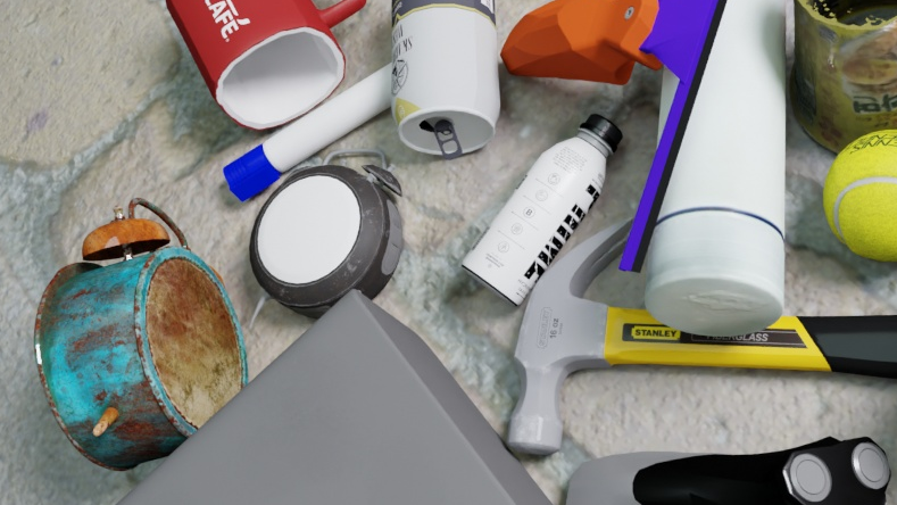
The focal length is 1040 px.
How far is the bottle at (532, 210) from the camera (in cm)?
58.8
